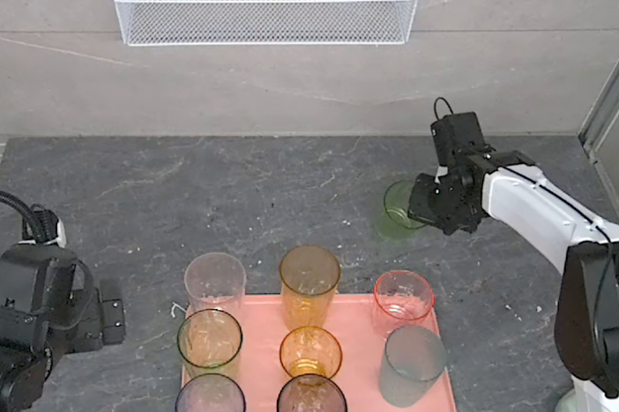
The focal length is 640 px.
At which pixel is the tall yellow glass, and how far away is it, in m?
(315, 274), 0.874 m
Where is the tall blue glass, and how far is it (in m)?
(212, 411), 0.853 m
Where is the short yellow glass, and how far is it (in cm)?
(306, 349), 91.0 cm
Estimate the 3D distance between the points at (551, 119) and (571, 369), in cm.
77.3
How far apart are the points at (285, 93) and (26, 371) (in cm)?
80.4
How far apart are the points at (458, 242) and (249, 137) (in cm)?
43.2
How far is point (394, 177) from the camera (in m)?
1.181
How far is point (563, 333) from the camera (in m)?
0.610
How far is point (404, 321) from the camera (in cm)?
89.4
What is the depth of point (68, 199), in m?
1.146
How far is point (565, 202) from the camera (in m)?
0.662
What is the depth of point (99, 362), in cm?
94.5
